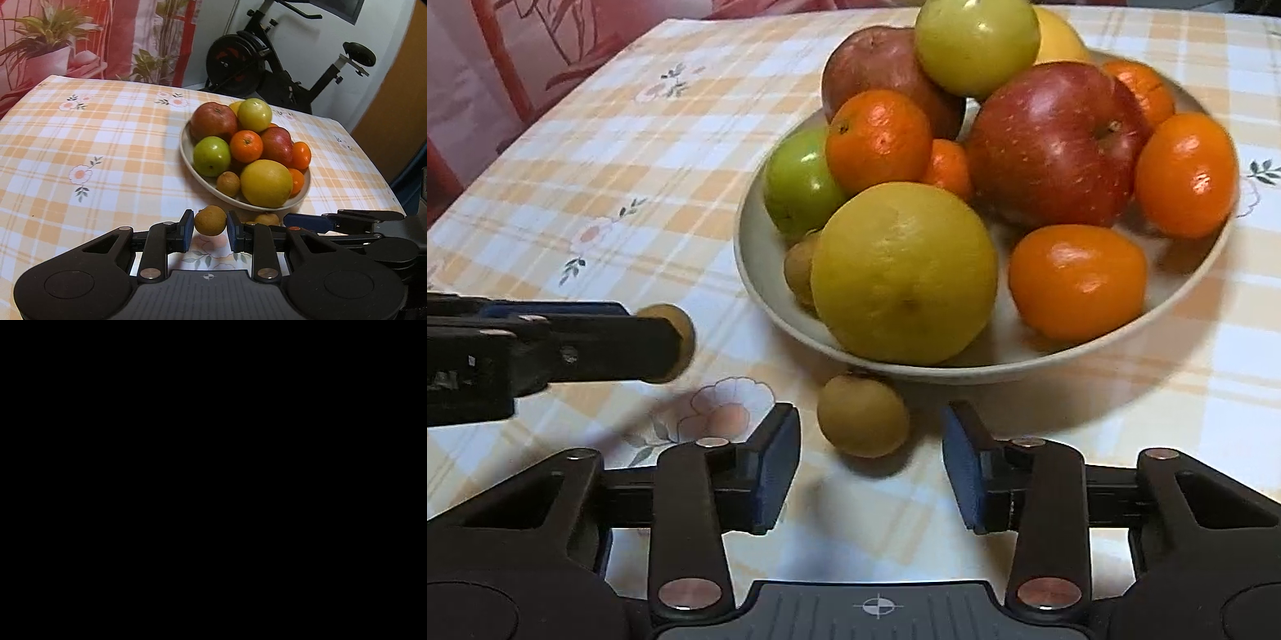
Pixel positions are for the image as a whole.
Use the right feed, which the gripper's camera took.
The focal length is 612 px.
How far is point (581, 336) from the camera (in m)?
0.143
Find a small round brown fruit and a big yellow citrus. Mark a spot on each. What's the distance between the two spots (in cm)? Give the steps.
Small round brown fruit: pixel (863, 414), depth ≈ 16.7 cm
Big yellow citrus: pixel (903, 273), depth ≈ 16.3 cm
Offset across the image ≈ 4.1 cm
Depth offset = 16.7 - 16.3 = 0.4 cm
Distance = √(offset across the image² + depth offset²) = √(4.1² + 0.4²) = 4.1 cm
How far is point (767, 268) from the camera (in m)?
0.232
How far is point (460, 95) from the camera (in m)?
0.556
